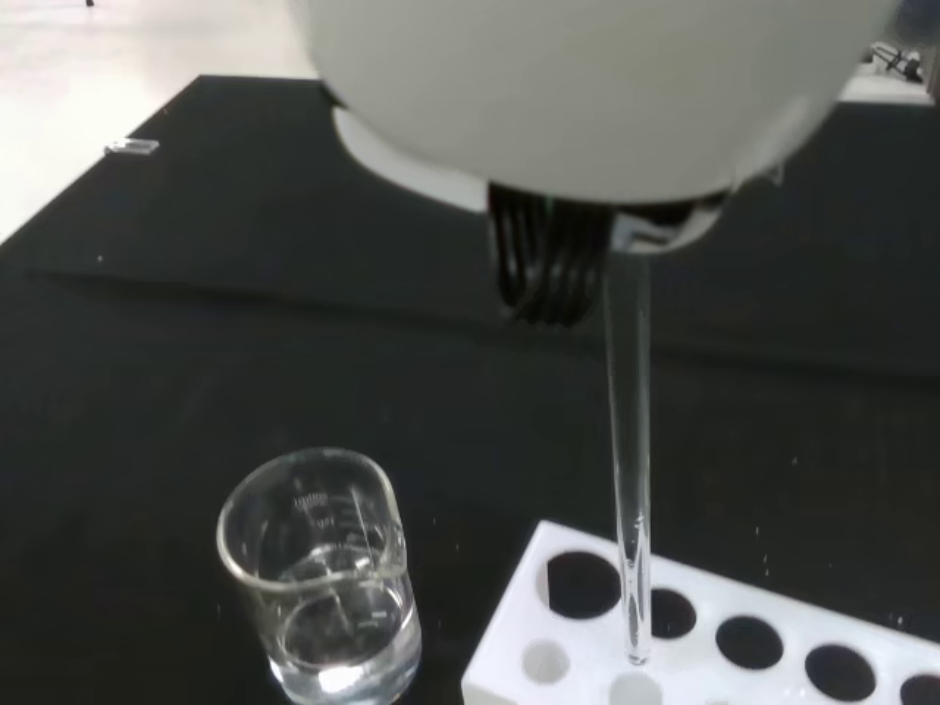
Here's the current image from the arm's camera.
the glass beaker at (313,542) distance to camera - 15.3 inches
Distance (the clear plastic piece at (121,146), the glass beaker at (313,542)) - 21.8 inches
